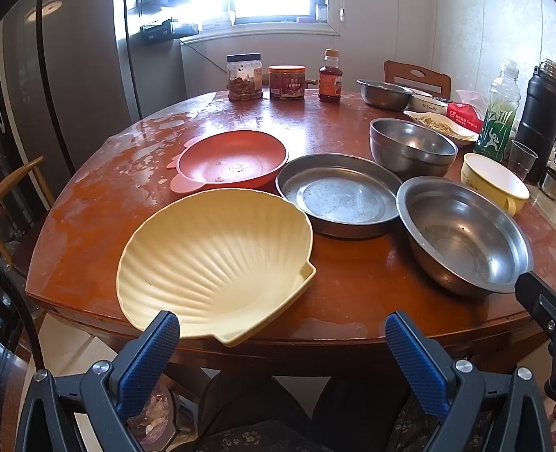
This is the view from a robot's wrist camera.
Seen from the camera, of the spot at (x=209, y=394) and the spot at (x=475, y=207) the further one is the spot at (x=209, y=394).
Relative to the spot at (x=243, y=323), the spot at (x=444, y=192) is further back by 0.07 meters.
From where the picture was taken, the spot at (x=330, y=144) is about 0.38 meters away.
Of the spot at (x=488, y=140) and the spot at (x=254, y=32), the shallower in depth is the spot at (x=488, y=140).
